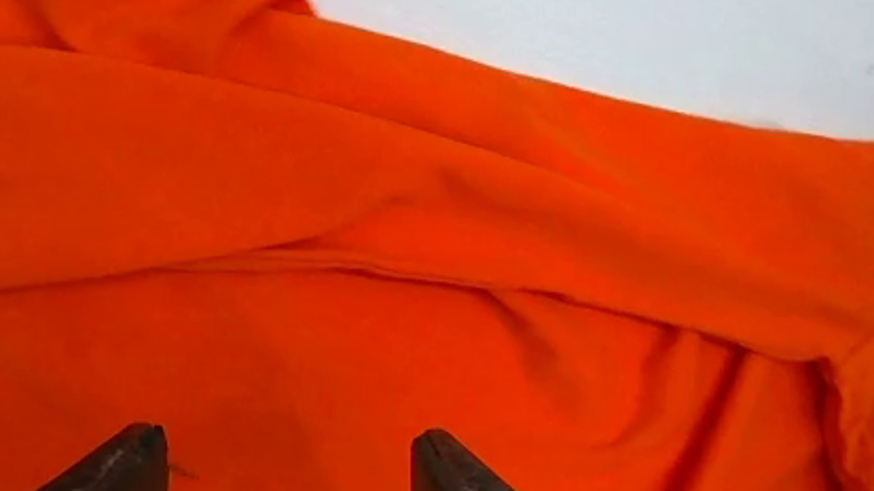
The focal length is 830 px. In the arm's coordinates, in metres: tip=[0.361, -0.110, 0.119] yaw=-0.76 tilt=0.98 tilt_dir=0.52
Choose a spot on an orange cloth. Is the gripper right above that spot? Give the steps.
Orange cloth: pixel (121, 191)
Where the gripper would land: (166, 417)
Offset right in the image ≈ -0.015 m
Offset up in the image ≈ 0.065 m
Image right, in the arm's axes = (cos(yaw), sin(yaw)) = (cos(-0.76), sin(-0.76)) = (0.725, -0.689)
Image up, in the arm's axes = (-sin(yaw), cos(yaw)) = (0.689, 0.725)
Move = offset right × image right + offset up × image up = -0.015 × (0.725, -0.689) + 0.065 × (0.689, 0.725) = (0.034, 0.057) m
New position = tip + move = (0.361, -0.110) + (0.034, 0.057) = (0.395, -0.053) m
Length of the move = √(0.034² + 0.057²) = 0.066 m
Lined up (within 0.02 m)? 0.066 ≥ 0.02, so no
